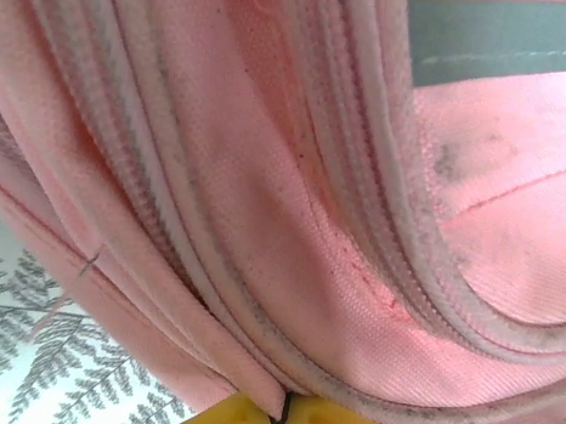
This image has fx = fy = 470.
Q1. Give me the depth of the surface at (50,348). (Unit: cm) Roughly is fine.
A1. Estimated at 13cm.

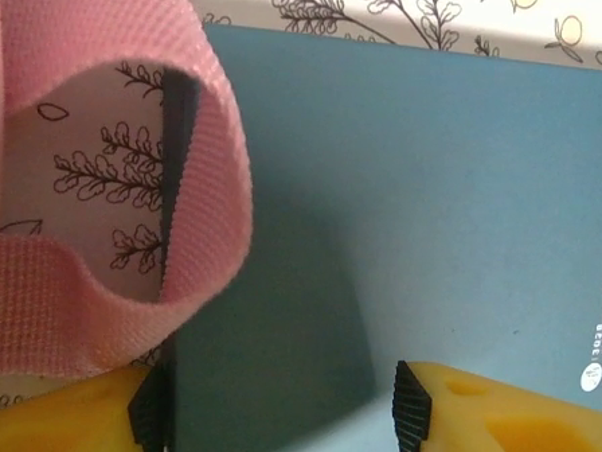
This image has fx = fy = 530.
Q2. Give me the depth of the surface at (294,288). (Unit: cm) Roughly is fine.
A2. Estimated at 9cm.

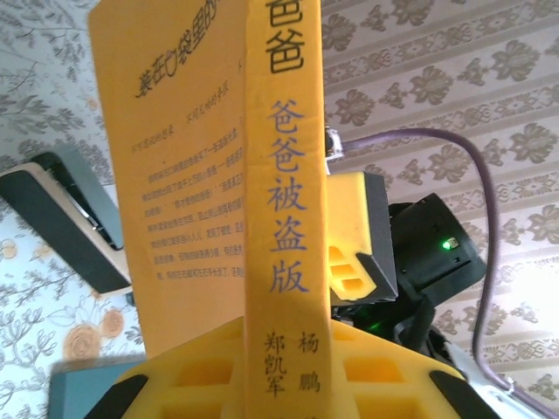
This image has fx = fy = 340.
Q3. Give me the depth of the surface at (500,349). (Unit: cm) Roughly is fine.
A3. Estimated at 58cm.

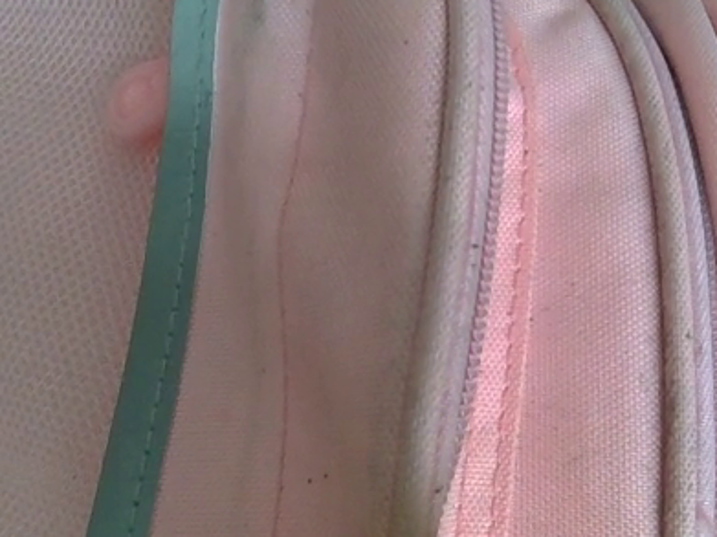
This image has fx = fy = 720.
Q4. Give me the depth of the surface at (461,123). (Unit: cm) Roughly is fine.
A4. Estimated at 10cm.

